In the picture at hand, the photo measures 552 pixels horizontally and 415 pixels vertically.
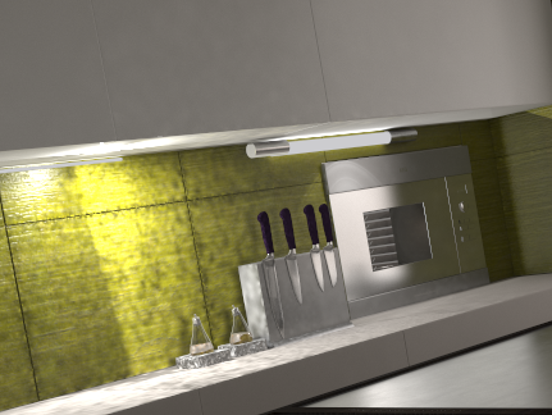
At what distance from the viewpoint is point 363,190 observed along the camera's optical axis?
3.42 metres

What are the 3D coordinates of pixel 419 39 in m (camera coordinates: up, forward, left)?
(0.47, 3.18, -0.40)

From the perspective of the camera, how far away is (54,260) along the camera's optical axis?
2734mm

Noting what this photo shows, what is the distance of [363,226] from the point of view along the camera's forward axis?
3.40 m

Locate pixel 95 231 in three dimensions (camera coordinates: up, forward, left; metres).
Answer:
(-0.06, 2.82, 0.44)

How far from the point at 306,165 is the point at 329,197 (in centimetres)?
12

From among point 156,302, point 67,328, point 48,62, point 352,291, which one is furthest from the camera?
point 352,291

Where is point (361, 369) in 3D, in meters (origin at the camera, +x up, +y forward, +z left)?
(-0.39, 2.70, -0.21)

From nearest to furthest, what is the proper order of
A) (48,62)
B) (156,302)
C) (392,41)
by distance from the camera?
1. (48,62)
2. (156,302)
3. (392,41)

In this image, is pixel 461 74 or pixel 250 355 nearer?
pixel 250 355

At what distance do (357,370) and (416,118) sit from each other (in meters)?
0.90

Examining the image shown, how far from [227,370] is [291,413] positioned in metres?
1.05

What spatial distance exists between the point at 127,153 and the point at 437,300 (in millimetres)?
1147

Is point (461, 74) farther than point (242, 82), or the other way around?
point (461, 74)

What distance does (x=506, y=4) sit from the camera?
3459 mm

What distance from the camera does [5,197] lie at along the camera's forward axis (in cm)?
268

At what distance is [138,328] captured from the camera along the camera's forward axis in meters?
2.86

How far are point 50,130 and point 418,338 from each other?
1055 mm

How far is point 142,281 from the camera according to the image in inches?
114

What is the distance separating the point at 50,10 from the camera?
7.98 ft

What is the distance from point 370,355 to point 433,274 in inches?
35.6

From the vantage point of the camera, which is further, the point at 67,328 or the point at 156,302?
the point at 156,302

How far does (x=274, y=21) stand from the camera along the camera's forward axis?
2.83m
